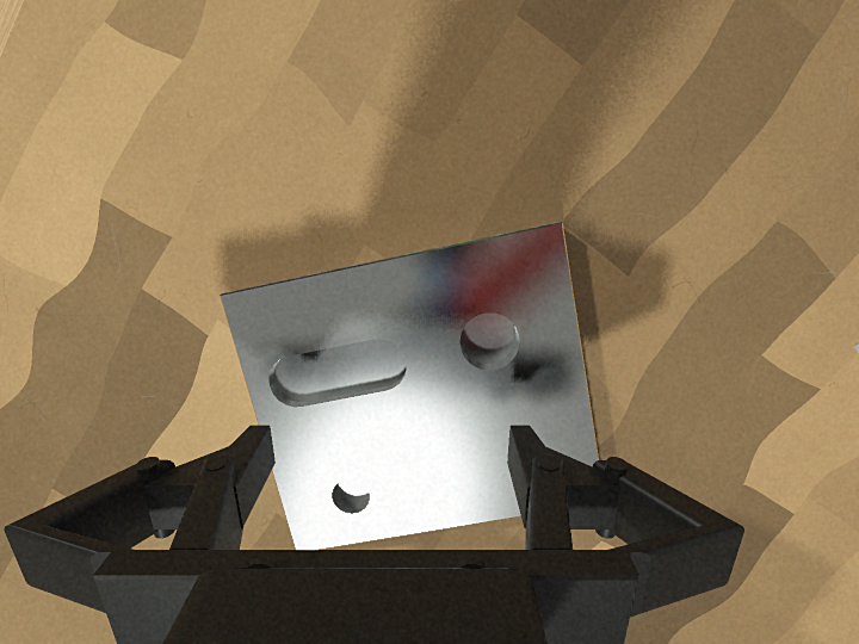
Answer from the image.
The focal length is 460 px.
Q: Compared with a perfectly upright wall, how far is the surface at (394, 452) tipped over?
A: 90°.
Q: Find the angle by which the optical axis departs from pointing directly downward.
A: 11°.
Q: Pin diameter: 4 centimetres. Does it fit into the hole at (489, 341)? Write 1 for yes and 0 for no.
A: 0
